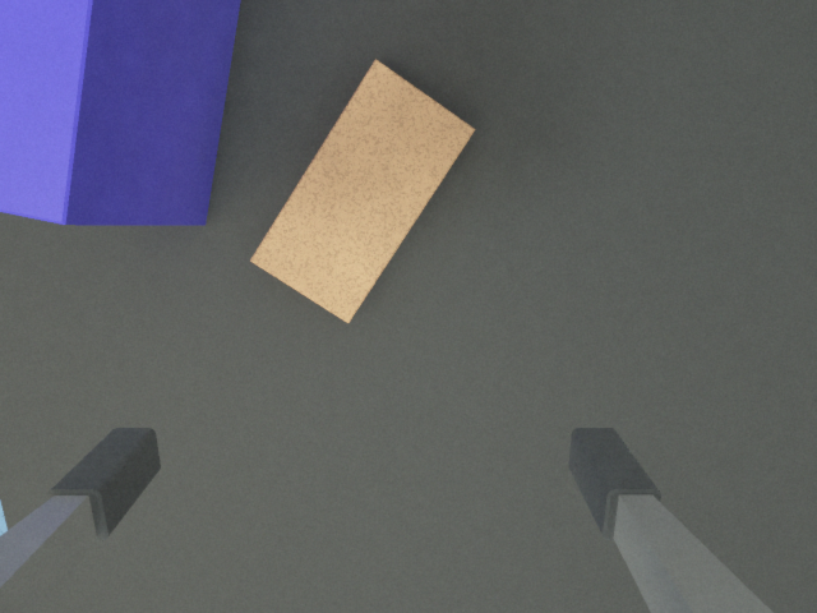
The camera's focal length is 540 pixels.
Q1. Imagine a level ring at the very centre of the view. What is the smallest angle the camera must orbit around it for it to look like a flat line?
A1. About 81 deg.

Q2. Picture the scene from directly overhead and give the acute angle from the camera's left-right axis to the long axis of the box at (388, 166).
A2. About 57 deg.

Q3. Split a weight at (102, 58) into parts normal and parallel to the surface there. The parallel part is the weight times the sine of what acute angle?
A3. About 90 deg.

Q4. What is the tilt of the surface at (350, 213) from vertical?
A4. About 90 deg.

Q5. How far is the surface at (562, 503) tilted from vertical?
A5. About 90 deg.

